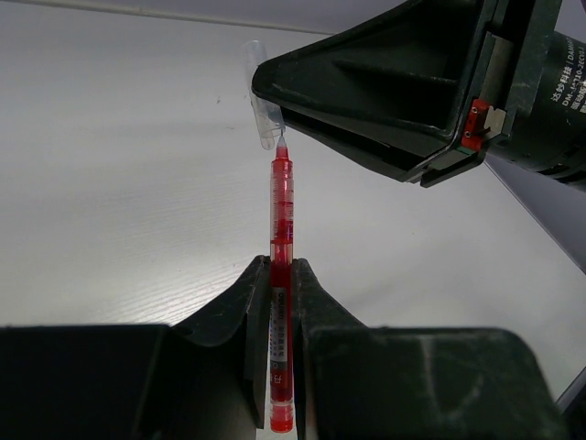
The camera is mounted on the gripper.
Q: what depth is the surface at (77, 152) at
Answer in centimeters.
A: 35.3 centimetres
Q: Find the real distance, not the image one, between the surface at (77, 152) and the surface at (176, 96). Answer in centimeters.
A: 15.3 centimetres
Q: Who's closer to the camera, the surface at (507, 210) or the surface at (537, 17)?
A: the surface at (537, 17)
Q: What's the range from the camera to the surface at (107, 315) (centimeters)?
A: 27.8 centimetres
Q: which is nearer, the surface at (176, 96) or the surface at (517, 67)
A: the surface at (517, 67)
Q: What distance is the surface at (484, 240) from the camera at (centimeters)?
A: 52.6 centimetres
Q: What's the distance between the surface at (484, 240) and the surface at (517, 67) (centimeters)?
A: 44.9 centimetres
